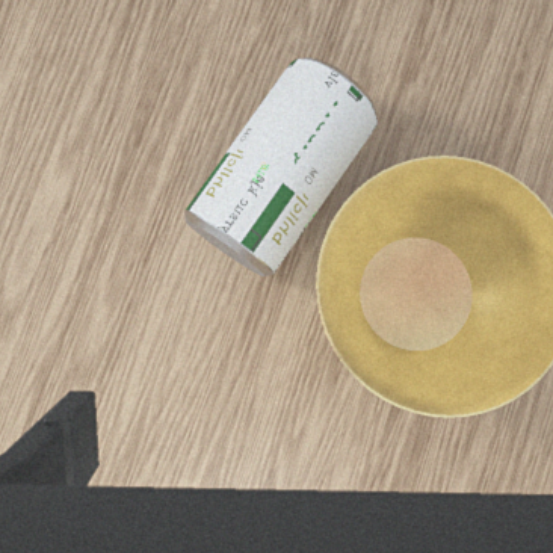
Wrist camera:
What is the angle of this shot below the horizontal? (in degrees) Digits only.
84
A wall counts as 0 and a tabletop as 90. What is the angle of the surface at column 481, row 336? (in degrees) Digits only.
39
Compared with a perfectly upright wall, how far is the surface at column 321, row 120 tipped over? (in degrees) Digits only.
78
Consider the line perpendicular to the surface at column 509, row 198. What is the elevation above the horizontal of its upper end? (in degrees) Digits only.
15
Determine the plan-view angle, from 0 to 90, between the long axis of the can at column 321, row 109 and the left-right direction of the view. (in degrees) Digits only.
55
